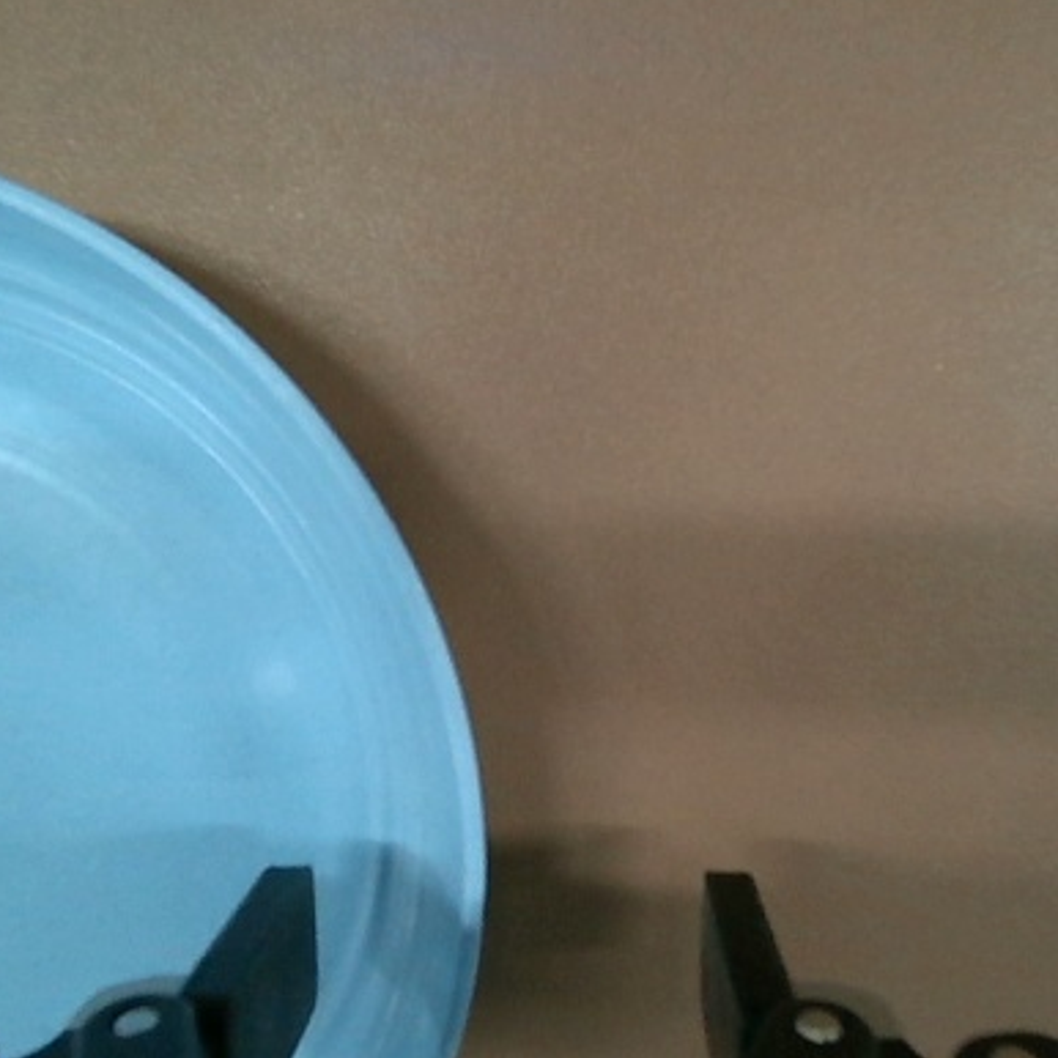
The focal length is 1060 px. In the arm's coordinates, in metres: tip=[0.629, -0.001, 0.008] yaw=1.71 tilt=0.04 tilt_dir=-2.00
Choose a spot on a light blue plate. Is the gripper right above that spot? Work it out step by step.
Light blue plate: at (75, 645)
Going straight down, the gripper lands at: (519, 903)
Gap right in the image ≈ -0.066 m
Gap up in the image ≈ 0.045 m
Image right, in the arm's axes = (cos(yaw), sin(yaw)) = (cos(1.71), sin(1.71)) = (-0.139, 0.990)
Image up, in the arm's axes = (-sin(yaw), cos(yaw)) = (-0.990, -0.139)
Move = gap right × image right + gap up × image up = -0.066 × (-0.139, 0.990) + 0.045 × (-0.990, -0.139) = (-0.035, -0.072) m
Goal = tip + move = (0.629, -0.001) + (-0.035, -0.072) = (0.594, -0.073) m
Distance to move = √((-0.035)² + (-0.072)²) = 0.080 m
Lined up (within 0.02 m)? 0.080 ≥ 0.02, so no
